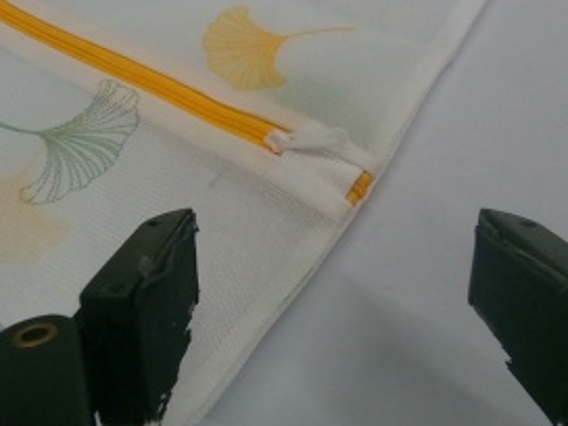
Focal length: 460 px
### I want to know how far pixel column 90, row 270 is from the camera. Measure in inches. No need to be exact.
about 5 inches

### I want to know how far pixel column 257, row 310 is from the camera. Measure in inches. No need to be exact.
about 5 inches

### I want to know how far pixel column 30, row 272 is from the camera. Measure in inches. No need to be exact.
about 6 inches

